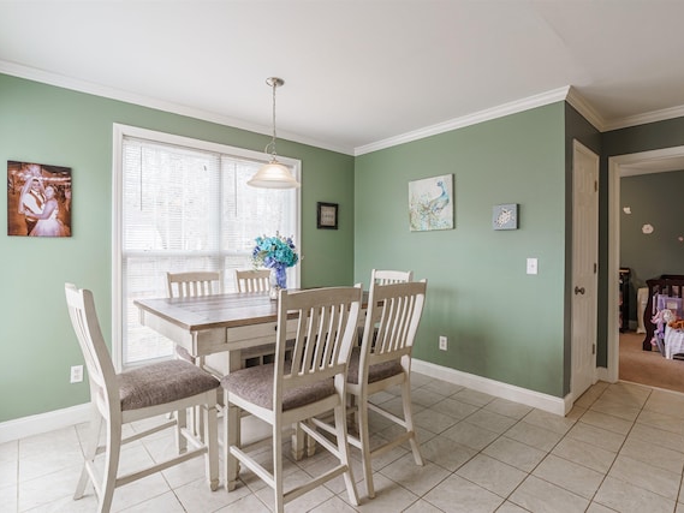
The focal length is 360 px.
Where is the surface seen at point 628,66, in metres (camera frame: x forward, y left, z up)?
(2.31, -1.91, 1.27)

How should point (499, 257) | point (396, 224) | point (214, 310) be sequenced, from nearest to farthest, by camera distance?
point (214, 310)
point (499, 257)
point (396, 224)

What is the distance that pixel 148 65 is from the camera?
2.44m

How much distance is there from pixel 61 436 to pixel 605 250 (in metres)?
4.72

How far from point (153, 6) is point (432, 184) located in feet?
8.60

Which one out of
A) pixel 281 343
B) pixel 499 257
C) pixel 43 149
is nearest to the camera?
pixel 281 343

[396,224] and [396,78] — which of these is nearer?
[396,78]

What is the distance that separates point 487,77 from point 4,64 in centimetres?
325

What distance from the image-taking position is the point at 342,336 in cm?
179

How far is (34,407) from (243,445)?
1600 mm

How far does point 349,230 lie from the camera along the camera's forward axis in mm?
4445

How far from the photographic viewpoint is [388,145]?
406 cm

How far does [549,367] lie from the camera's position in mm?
2762

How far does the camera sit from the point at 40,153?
253cm

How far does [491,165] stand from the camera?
3141mm

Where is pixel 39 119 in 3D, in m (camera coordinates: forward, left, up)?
(2.53, 2.09, 0.95)

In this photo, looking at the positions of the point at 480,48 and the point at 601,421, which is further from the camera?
the point at 601,421

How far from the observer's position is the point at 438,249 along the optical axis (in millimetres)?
3565

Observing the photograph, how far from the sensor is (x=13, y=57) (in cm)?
236

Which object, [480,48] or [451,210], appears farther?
[451,210]

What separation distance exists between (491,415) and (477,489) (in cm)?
96

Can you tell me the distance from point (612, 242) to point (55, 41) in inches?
182

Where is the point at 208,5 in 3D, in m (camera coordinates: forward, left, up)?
(1.83, 0.68, 1.28)
